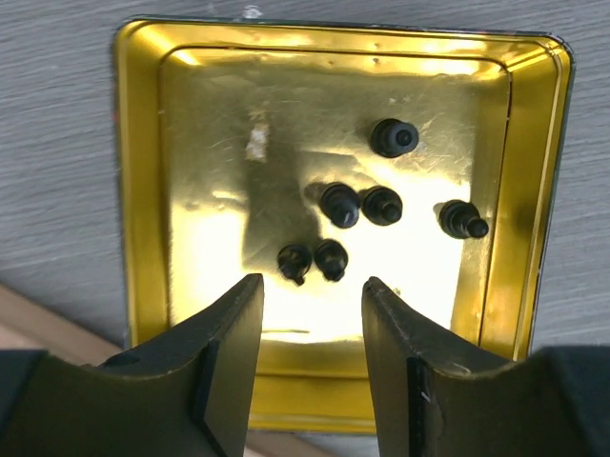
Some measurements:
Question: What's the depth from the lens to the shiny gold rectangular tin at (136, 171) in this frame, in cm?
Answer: about 17.5 cm

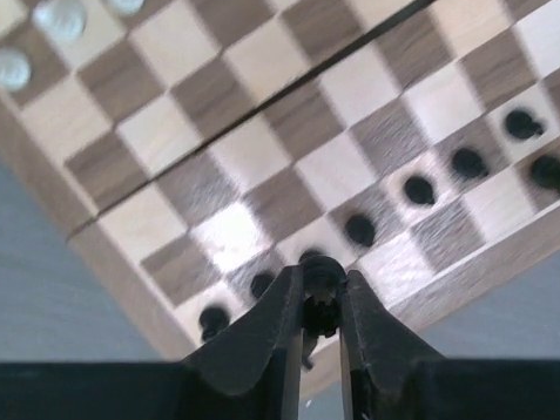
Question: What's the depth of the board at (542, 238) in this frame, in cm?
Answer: about 25.3 cm

